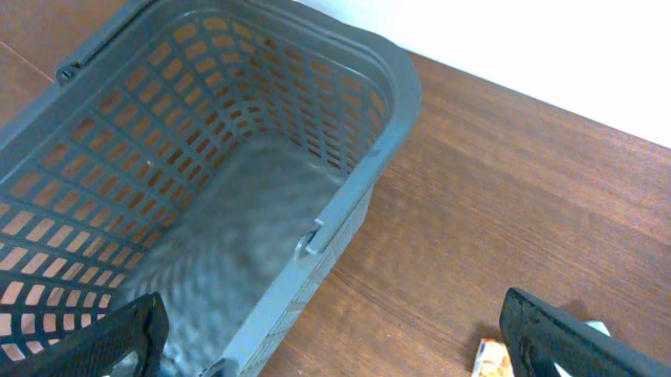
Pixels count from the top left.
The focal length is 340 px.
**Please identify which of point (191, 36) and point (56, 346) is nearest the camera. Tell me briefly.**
The closer one is point (56, 346).

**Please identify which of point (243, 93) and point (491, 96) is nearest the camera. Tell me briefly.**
The closer one is point (243, 93).

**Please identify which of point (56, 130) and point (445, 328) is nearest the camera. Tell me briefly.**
The closer one is point (56, 130).

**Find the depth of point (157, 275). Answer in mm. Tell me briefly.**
About 477 mm from the camera.

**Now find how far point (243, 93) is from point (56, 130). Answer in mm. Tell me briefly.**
215 mm

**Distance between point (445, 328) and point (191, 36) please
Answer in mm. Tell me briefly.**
Around 473 mm.

